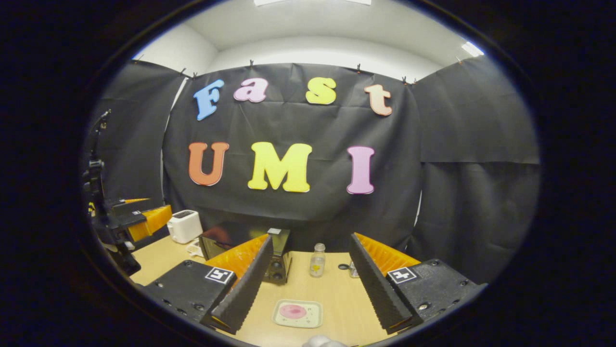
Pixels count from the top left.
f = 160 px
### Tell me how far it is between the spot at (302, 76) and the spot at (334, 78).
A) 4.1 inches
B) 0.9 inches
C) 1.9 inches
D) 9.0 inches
D)

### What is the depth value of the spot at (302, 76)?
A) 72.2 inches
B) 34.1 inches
B)

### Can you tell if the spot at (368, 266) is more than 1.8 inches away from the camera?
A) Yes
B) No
A)

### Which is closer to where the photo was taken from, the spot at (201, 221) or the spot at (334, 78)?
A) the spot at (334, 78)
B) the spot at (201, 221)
B)

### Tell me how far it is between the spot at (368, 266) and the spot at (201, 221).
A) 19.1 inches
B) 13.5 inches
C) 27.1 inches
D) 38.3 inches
D)

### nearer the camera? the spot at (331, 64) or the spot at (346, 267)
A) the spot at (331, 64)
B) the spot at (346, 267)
B)

